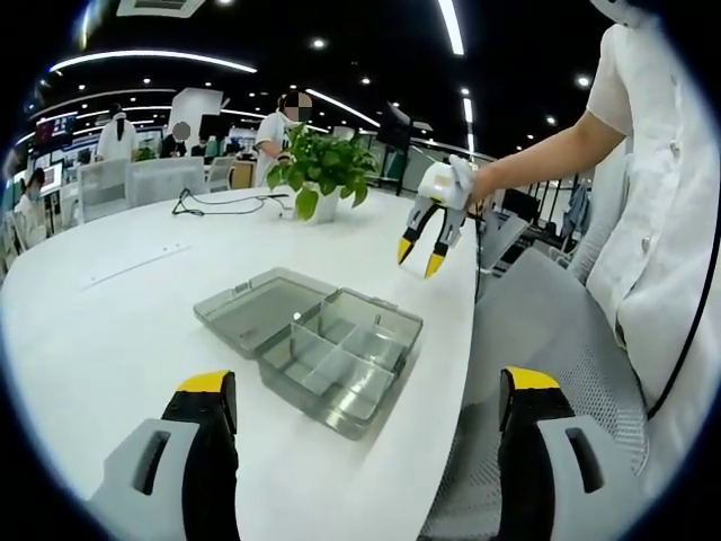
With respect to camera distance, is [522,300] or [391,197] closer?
[522,300]

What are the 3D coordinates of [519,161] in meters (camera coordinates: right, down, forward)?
(0.269, -0.187, 0.319)

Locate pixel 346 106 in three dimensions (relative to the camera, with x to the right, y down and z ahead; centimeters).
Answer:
(-44.6, -374.2, 453.7)

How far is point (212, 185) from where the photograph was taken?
2.237 meters

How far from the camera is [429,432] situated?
0.181 meters

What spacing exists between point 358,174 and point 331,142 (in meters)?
0.133

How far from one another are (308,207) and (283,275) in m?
0.366

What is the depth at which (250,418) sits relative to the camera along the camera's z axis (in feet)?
0.524

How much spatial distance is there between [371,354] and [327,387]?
73 millimetres

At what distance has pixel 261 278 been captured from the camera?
32.1 centimetres

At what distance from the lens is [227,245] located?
462 millimetres

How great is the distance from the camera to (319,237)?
0.611 metres

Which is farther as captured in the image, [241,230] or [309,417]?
[241,230]

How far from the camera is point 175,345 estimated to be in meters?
0.198

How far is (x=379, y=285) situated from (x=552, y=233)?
3227mm

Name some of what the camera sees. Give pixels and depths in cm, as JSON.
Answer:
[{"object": "box", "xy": [295, 390], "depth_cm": 16.5}]

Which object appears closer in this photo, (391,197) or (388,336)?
(388,336)

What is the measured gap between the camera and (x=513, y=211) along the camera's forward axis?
2.960 meters
